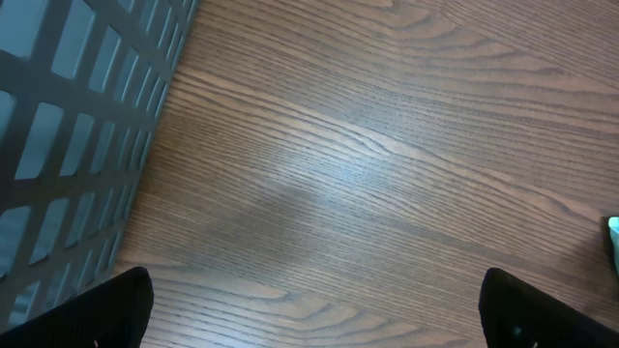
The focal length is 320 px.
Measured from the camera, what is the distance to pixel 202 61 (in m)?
0.272

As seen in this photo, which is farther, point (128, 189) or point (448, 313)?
point (448, 313)

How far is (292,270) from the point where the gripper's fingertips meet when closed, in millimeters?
197

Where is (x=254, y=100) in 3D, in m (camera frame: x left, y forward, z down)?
(0.050, 0.278, -0.066)

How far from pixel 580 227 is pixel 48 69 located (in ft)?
1.400

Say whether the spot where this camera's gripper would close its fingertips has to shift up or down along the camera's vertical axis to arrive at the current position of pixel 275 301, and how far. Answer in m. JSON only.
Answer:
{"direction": "down", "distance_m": 0.081}

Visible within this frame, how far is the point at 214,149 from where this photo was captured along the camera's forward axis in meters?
0.275

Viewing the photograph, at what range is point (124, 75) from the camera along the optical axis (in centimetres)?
15.9

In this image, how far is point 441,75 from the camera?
0.296 m

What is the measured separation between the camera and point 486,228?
0.303m

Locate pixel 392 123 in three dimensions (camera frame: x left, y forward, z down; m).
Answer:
(-0.075, 0.291, -0.048)

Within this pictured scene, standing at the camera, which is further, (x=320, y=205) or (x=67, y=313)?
(x=320, y=205)

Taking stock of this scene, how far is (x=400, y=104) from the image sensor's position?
292 millimetres

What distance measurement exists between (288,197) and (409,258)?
0.128 metres

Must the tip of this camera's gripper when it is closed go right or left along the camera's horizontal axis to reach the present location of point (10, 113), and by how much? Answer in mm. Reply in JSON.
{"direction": "left", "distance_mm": 88}

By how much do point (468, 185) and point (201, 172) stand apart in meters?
0.249

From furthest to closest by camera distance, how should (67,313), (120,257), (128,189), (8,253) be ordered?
1. (120,257)
2. (128,189)
3. (8,253)
4. (67,313)

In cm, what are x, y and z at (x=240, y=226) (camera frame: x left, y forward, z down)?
(6.3, 27.9, 4.6)

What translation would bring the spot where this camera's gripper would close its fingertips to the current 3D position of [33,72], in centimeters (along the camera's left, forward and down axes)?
(8.5, 0.1, -6.5)

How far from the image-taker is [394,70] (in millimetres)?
290

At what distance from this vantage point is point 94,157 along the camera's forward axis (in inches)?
6.12

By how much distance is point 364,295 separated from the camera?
29.2 cm

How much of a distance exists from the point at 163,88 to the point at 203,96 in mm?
38

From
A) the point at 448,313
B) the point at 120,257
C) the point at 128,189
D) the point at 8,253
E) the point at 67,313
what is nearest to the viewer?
the point at 67,313

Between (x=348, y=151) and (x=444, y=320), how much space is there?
0.188 meters

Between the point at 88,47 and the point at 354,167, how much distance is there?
0.214m
